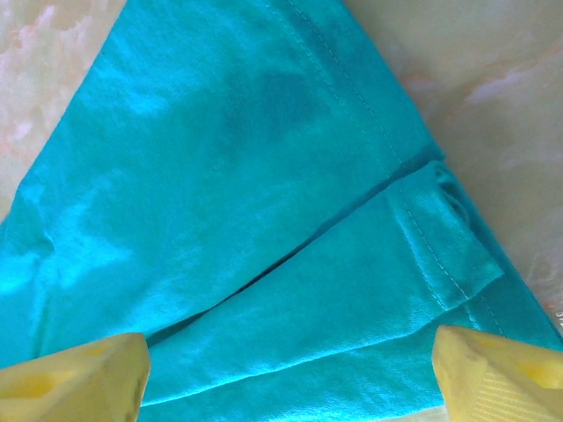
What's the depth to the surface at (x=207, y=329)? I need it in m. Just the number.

0.157

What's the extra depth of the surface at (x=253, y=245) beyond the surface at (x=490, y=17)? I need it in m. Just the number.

0.041

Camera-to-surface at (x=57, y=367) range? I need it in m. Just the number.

0.072

